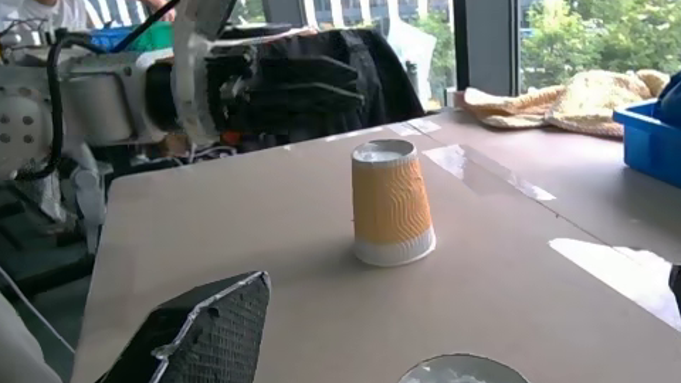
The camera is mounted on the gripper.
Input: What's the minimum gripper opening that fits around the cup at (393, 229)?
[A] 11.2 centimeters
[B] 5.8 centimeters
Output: B
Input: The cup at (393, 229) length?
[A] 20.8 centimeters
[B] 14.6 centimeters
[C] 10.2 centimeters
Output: C
